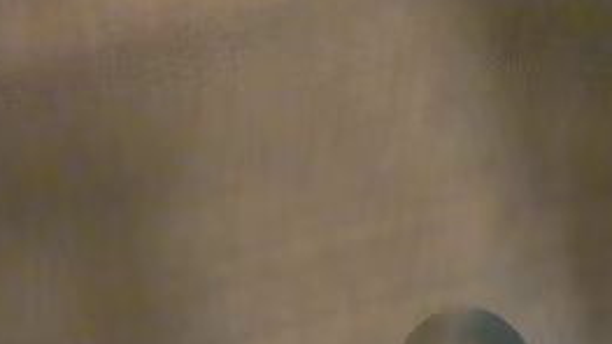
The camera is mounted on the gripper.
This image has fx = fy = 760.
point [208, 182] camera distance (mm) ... 166
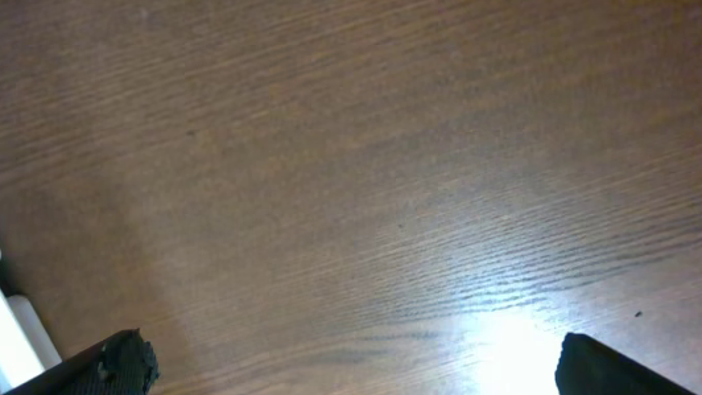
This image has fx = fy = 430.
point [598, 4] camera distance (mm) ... 244
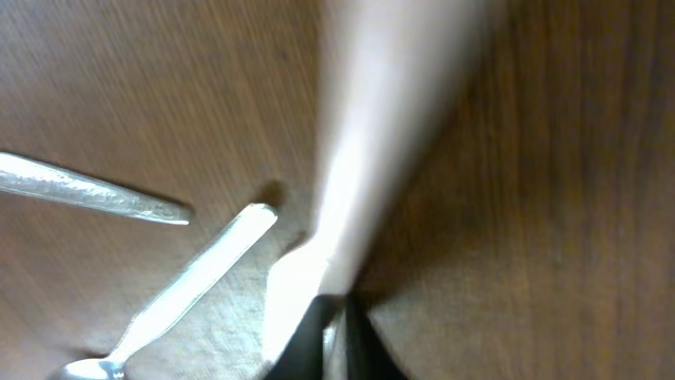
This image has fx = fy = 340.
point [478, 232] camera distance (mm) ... 83
